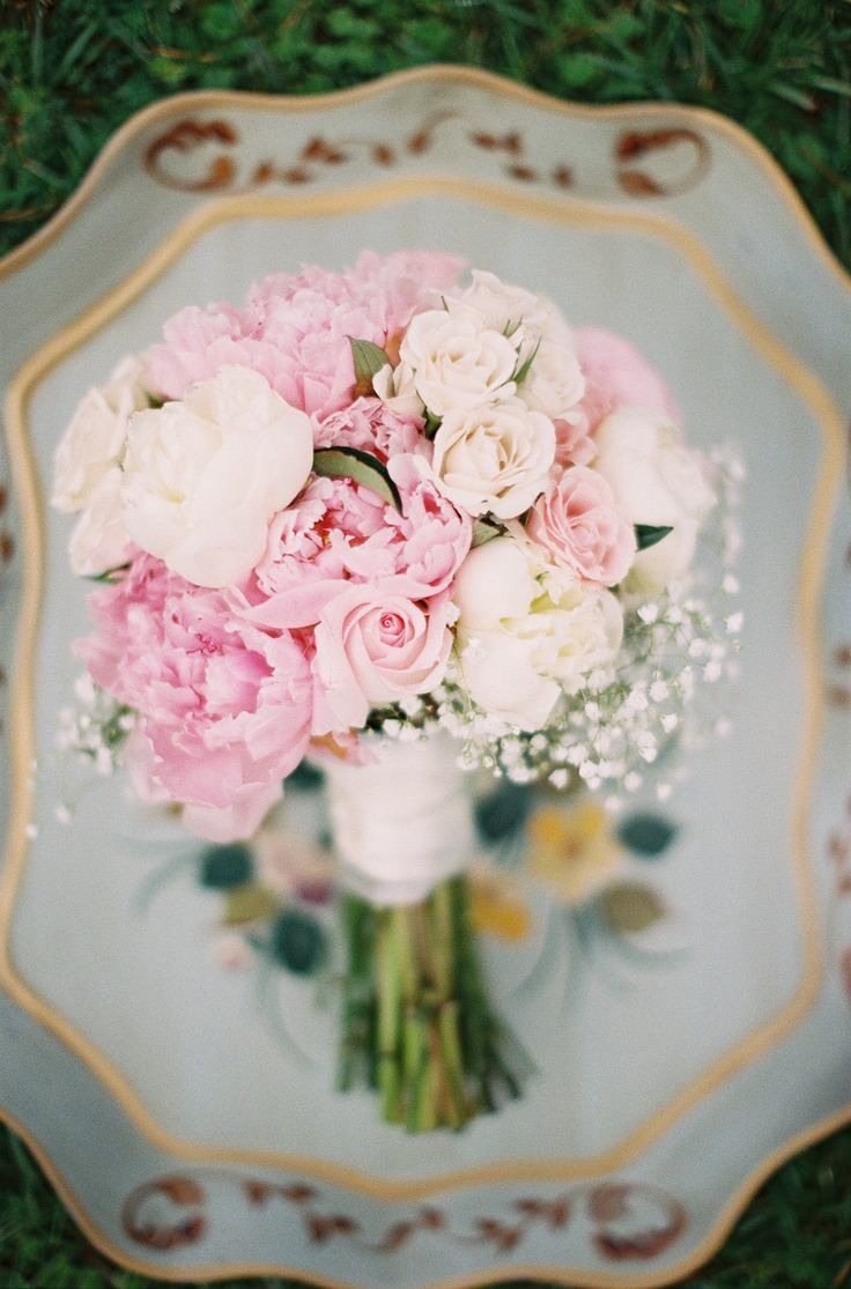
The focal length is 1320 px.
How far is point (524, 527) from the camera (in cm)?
46.4
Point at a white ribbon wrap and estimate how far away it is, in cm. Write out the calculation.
Position in the image: (401, 817)
Edge pixels: (384, 904), (417, 739)
Size in pixels = √((417 − 384)² + (904 − 739)²) = 168 px
Actual size ≈ 7.9 cm
Distance = focal length × actual size ÷ size in pixels = 1320 × 7.9 ÷ 168 = 62.1 cm
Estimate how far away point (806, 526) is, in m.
0.651
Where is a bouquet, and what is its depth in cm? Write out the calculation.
Position in the image: (389, 601)
Edge pixels: (356, 266), (439, 1123)
Size in pixels = √((439 − 356)² + (1123 − 266)²) = 861 px
Actual size ≈ 30.4 cm
Distance = focal length × actual size ÷ size in pixels = 1320 × 30.4 ÷ 861 = 46.6 cm
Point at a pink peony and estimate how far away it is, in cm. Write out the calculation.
Position in the image: (302, 328)
Edge pixels: (153, 376), (454, 280)
Size in pixels = √((454 − 153)² + (376 − 280)²) = 316 px
Actual size ≈ 11.3 cm
Distance = focal length × actual size ÷ size in pixels = 1320 × 11.3 ÷ 316 = 47.2 cm
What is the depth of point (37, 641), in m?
0.646
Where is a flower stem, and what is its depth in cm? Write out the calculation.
Position in the image: (423, 1013)
Edge pixels: (394, 908), (454, 1130)
Size in pixels = √((454 − 394)² + (1130 − 908)²) = 230 px
Actual size ≈ 11.3 cm
Distance = focal length × actual size ÷ size in pixels = 1320 × 11.3 ÷ 230 = 64.9 cm
